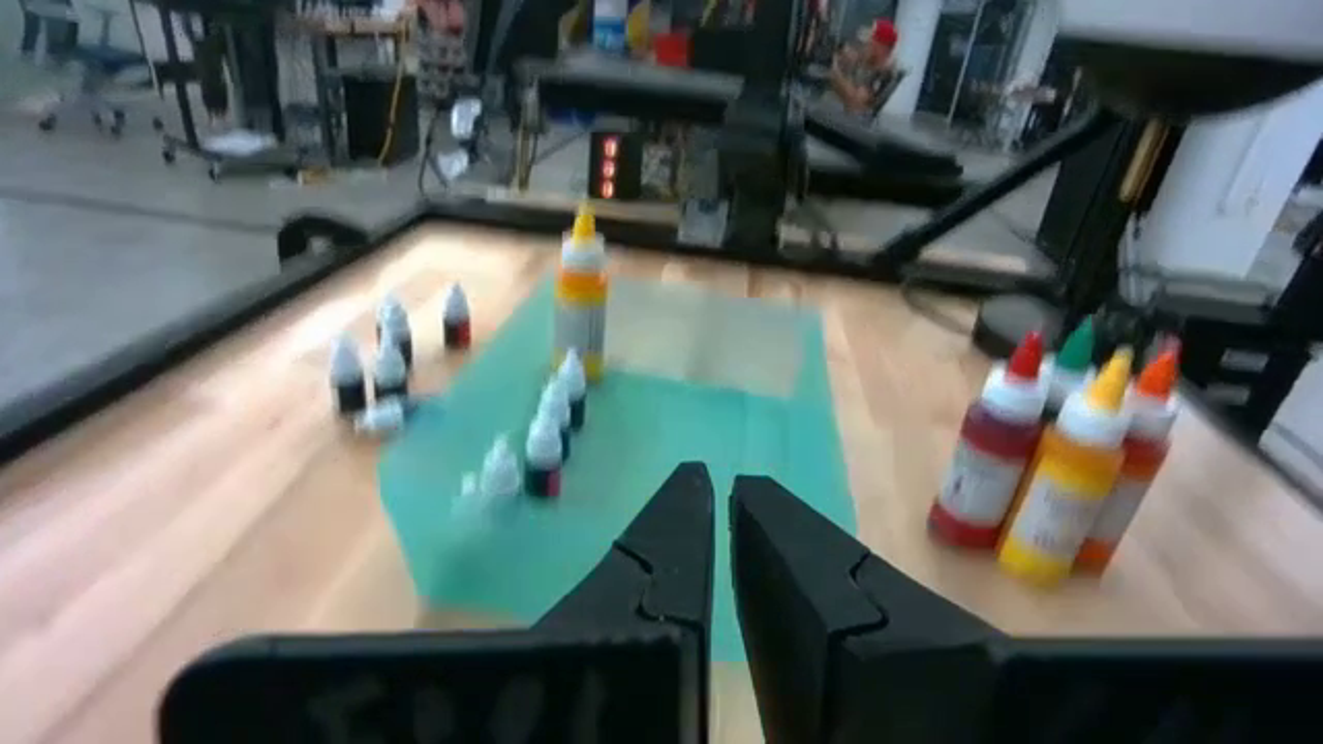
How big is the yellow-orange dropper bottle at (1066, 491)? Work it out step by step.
Real size ≈ 13.3 cm
Endpoints: (1031, 580), (1123, 347)
Size in the image = √((1123 − 1031)² + (580 − 347)²) = 251 px
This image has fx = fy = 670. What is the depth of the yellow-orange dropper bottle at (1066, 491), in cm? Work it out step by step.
Depth = focal length × real size / size in the image = 670 × 13.3 / 251 = 35.5 cm
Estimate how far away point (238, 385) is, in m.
0.454
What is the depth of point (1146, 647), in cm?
3.6
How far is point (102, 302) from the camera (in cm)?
196.5
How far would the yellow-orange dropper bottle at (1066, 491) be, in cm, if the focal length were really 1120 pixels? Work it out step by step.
Depth = focal length × real size / size in the image = 1120 × 13.3 / 251 = 59.3 cm
